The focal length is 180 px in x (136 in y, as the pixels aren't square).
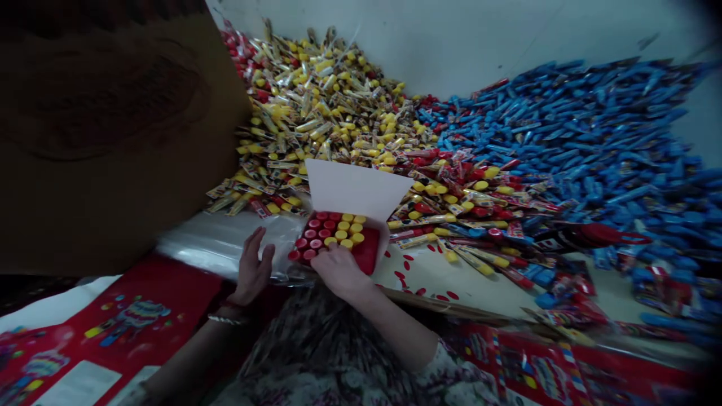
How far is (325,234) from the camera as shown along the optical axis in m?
0.386

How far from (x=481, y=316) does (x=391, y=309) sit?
28.6cm

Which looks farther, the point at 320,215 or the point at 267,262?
the point at 320,215

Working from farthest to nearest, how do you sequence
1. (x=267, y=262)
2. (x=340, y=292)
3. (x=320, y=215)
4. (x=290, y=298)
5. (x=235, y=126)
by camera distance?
(x=235, y=126) > (x=290, y=298) > (x=320, y=215) > (x=267, y=262) > (x=340, y=292)

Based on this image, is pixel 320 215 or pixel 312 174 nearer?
pixel 312 174

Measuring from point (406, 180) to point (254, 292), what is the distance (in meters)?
0.345

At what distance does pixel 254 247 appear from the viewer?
1.103 feet

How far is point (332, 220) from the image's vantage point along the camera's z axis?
412mm

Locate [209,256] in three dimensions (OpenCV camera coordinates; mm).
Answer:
(-344, 171, 421)

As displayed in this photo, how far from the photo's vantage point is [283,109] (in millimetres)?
653

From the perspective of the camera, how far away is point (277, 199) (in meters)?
0.540

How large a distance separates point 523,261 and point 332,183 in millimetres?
553

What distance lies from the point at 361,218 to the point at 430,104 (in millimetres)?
991

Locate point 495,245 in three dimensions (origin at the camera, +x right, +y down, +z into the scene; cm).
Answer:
(40.6, 16.2, 50.1)

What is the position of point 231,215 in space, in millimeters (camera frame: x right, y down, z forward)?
(-335, 47, 486)

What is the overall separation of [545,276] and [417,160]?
0.522 metres

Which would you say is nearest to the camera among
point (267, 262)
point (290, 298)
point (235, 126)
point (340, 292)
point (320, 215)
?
point (340, 292)

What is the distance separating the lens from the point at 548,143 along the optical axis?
28.34 inches

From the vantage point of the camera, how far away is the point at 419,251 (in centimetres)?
48.4

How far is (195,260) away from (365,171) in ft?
1.599

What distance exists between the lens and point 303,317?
0.404 metres

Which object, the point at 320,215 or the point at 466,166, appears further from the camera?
the point at 466,166

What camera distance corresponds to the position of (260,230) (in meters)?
0.352
